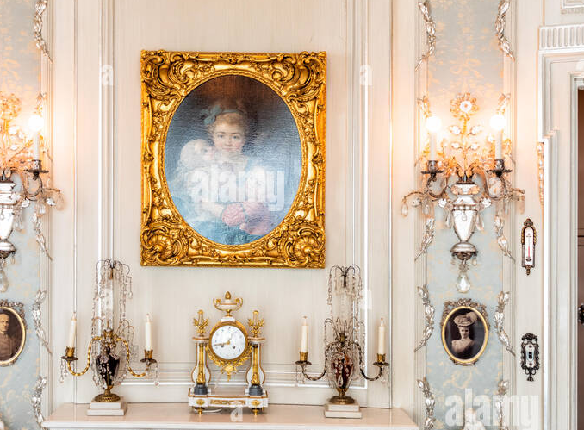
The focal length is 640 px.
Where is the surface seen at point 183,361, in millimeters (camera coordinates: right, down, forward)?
(-527, 704, 3042)

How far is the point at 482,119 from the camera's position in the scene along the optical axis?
309 cm

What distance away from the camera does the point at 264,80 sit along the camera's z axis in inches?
120

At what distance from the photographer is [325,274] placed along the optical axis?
3.09 meters

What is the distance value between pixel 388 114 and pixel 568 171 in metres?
0.84

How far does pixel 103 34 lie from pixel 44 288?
1.24 meters

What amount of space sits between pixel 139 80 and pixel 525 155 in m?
1.85

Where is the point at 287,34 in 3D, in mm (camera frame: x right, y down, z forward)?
(-29, -873, 3135)

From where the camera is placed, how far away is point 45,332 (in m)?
2.95

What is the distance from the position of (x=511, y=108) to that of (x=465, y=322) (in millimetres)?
1016

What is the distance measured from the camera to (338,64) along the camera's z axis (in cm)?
313

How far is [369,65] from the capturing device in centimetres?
312

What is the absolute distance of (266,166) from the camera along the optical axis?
3.04 metres

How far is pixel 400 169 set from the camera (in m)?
3.12

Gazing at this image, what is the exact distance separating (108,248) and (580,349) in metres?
3.15

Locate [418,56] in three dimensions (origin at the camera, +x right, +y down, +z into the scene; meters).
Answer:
(0.59, -0.75, 3.12)

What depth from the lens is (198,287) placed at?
10.0 feet

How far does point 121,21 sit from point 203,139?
2.33ft
